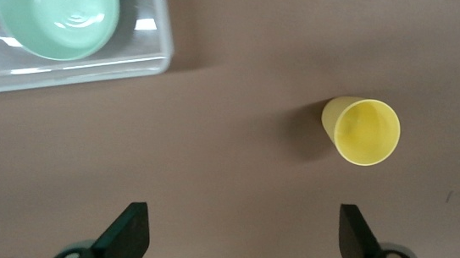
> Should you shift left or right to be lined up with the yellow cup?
right
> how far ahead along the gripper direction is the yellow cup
10.3 in
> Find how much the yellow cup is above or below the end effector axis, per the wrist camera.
0.2 in up
